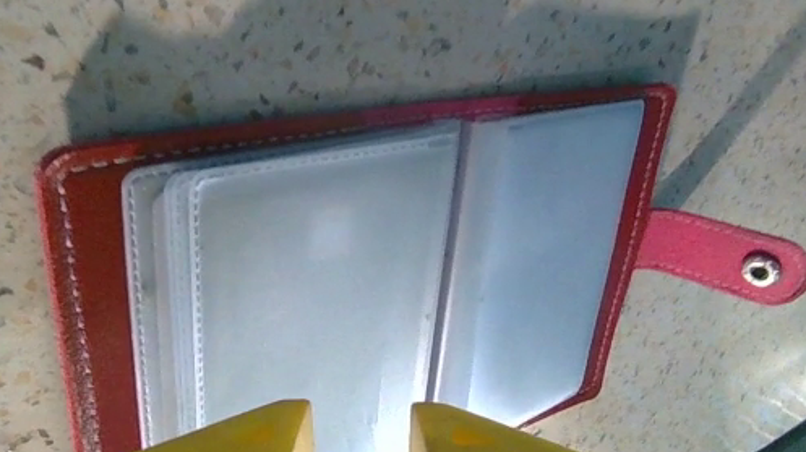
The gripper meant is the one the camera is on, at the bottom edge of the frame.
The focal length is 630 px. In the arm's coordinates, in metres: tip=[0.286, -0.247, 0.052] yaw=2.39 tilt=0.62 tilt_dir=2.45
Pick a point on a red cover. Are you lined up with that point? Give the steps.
Red cover: pixel (80, 179)
Where the gripper would land if it went straight down: (269, 336)
Gap right in the picture ≈ -0.025 m
Gap up in the picture ≈ 0.036 m
Picture right, in the arm's axes = (cos(yaw), sin(yaw)) = (cos(2.39), sin(2.39)) = (-0.731, 0.683)
Picture up, in the arm's axes = (-sin(yaw), cos(yaw)) = (-0.683, -0.731)
Move = gap right · picture right + gap up · picture up = -0.025 · (-0.731, 0.683) + 0.036 · (-0.683, -0.731) = (-0.006, -0.043) m
Goal = tip + move = (0.286, -0.247) + (-0.006, -0.043) = (0.280, -0.290) m
Length of the move = √((-0.006)² + (-0.043)²) = 0.043 m
Lined up (within 0.02 m)? 0.043 ≥ 0.02, so no
